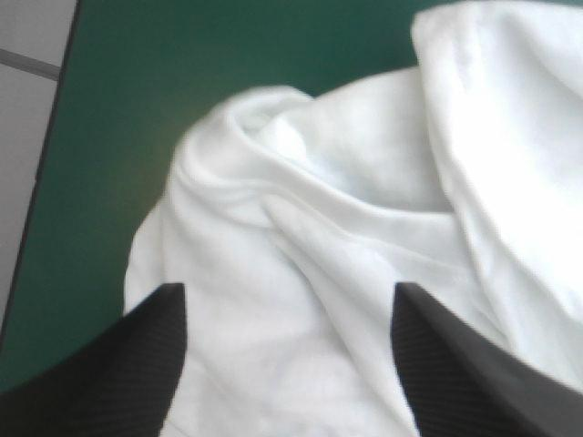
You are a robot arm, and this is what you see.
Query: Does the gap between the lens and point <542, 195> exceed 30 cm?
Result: No
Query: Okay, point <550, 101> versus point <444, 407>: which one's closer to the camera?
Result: Point <444, 407>
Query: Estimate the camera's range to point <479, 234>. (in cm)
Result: Approximately 17.3 cm
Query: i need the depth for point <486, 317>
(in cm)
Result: Approximately 18.1 cm
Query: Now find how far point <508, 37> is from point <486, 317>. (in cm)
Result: Approximately 10.7 cm
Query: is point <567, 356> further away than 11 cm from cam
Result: Yes
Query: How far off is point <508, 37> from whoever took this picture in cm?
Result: Approximately 16.3 cm
